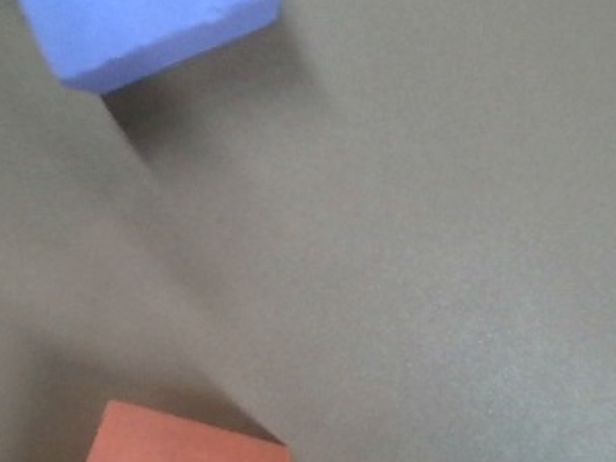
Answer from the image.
How far is the point at <267, 350> from where the picture was taken (meters)? Tell me briefly.
Approximately 0.262m.
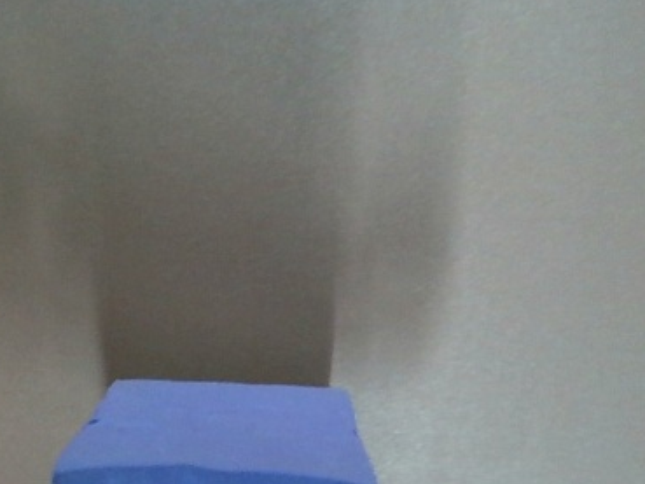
How far is the point at <635, 231> from where the picture was taken (meters)? Tell me briefly.
Approximately 0.192m.
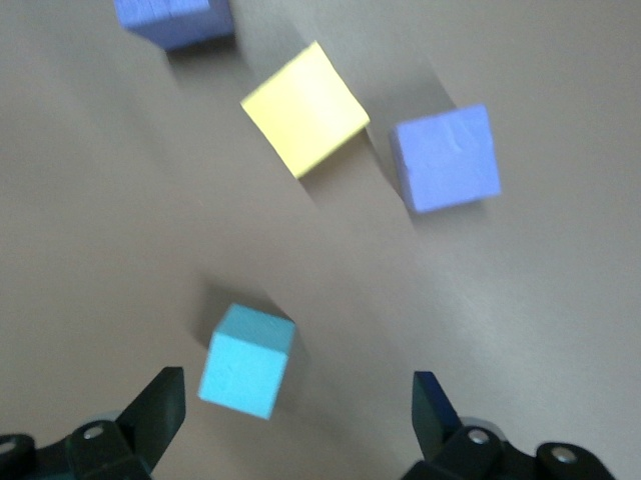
How far is the point at <247, 135> from where the picture was taken (meters)? Tell me briefly.
Approximately 0.319m.
